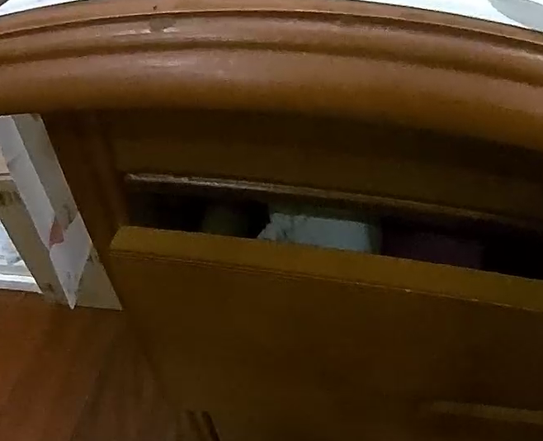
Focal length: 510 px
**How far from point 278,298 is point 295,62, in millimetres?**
108 mm or so.

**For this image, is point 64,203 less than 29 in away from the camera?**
Yes.

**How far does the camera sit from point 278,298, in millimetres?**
The depth is 210 mm.

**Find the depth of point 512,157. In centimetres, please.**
Looks like 16.2 cm.

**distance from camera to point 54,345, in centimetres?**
63.0 cm.

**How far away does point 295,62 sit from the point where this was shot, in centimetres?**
About 13.3 cm.

